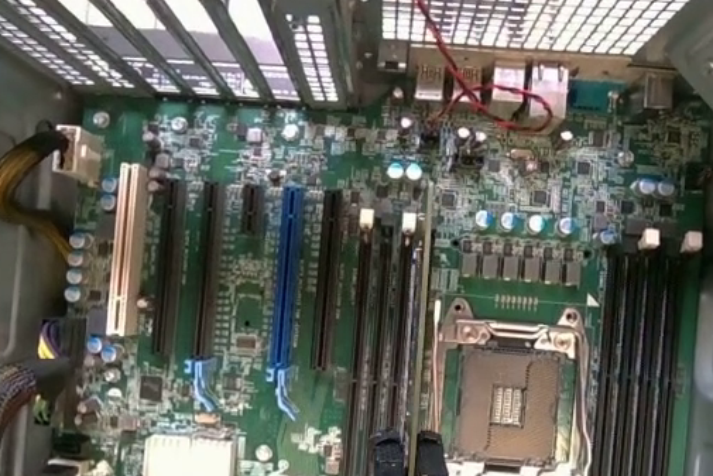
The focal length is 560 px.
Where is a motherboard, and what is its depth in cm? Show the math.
Location: (301, 283)
Opposite edges: (86, 322), (694, 300)
Span in the image = √((694 − 86)² + (322 − 300)²) = 608 px
True span ≈ 30.7 cm
Distance from the camera = focal length × true span / span in the image = 560 × 30.7 / 608 = 28.3 cm
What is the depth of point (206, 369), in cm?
27.7
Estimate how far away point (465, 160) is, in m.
0.27
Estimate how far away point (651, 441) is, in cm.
27.4
